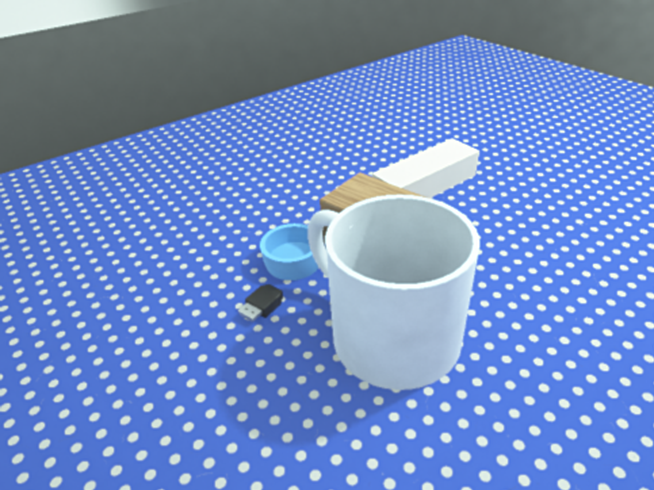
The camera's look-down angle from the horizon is 38°.
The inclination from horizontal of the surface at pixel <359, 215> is 90°.
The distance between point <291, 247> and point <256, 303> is 7.1 centimeters.
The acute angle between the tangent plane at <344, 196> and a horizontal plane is 0°.
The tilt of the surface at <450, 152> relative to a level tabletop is 0°.
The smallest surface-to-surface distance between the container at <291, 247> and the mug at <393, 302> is 1.4 centimeters.
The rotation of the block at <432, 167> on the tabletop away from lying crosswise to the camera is 36°.
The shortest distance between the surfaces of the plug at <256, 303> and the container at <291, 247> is 1.4 centimeters.
